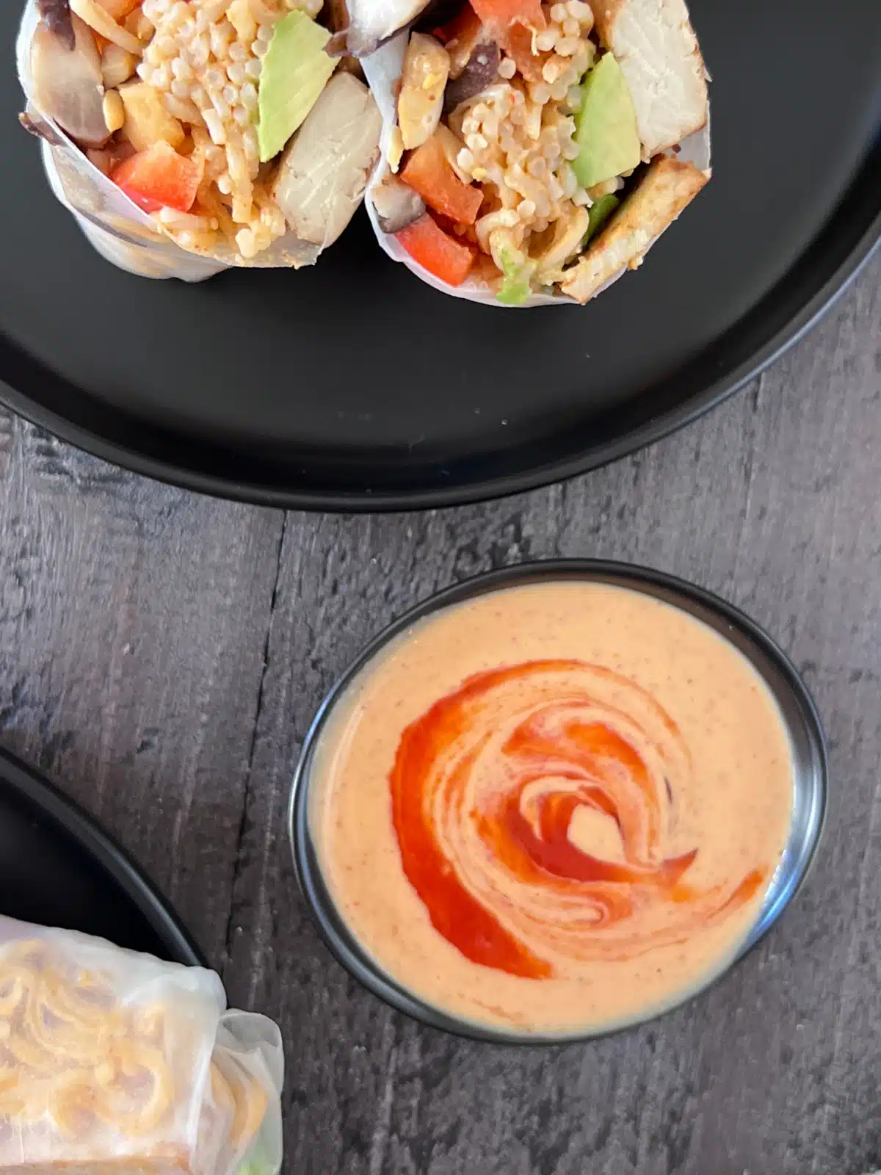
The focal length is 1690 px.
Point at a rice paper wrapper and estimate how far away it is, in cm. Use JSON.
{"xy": [469, 291], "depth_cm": 26.6}
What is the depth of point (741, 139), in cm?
29.4
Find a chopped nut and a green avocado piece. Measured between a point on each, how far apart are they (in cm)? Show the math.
Chopped nut: at (422, 89), depth ≈ 25.0 cm
Green avocado piece: at (291, 80), depth ≈ 24.8 cm
Gap across the image ≈ 1.9 cm
Depth gap = 25.0 - 24.8 = 0.2 cm
Distance = √(gap across the image² + depth gap²) = √(1.9² + 0.2²) = 1.9 cm
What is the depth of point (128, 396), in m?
0.29
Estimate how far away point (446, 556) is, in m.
0.31
